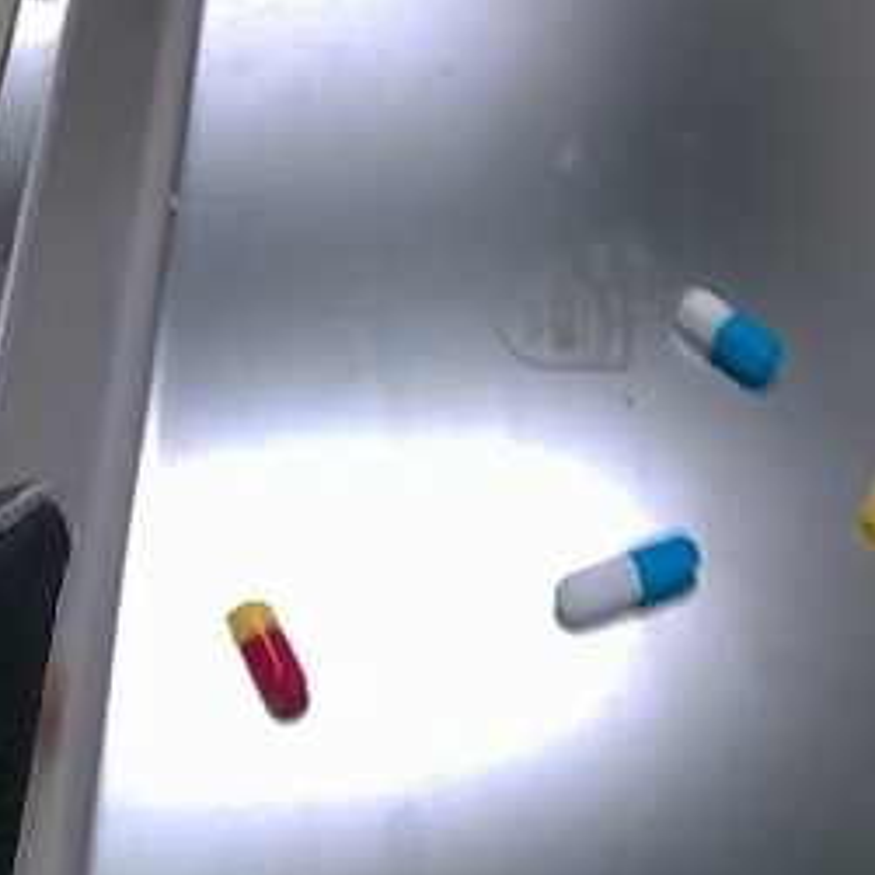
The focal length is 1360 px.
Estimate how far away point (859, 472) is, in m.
0.228
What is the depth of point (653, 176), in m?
0.261
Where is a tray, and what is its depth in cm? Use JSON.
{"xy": [468, 22], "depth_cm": 28.2}
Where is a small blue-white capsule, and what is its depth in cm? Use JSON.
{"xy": [730, 336], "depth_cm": 23.7}
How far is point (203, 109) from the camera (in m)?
0.269
